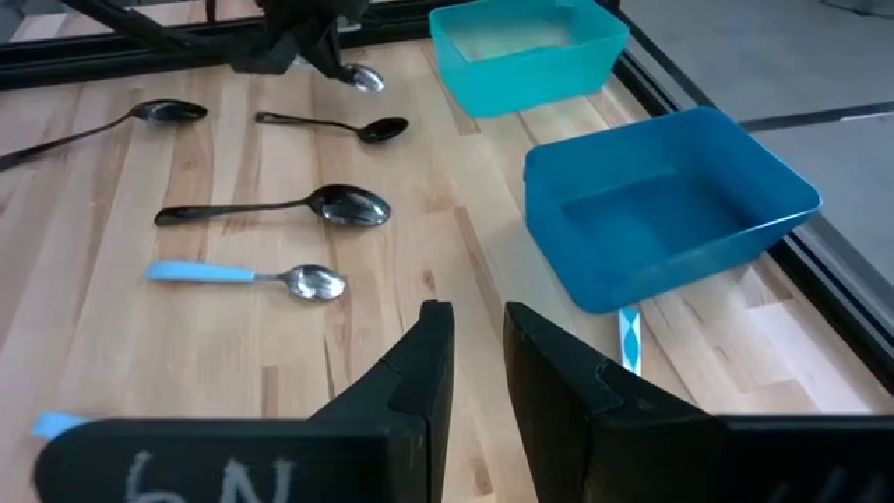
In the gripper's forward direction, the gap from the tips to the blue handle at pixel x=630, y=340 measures 17.1 cm.
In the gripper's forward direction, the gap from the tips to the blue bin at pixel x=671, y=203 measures 29.1 cm.
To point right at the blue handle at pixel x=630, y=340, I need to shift 11.6 cm to the right and 11.2 cm down.
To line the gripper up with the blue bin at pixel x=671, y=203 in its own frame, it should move 18.8 cm to the right and 4.8 cm down.
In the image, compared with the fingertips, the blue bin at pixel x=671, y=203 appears higher.
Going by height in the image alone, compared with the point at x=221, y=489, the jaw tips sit higher.
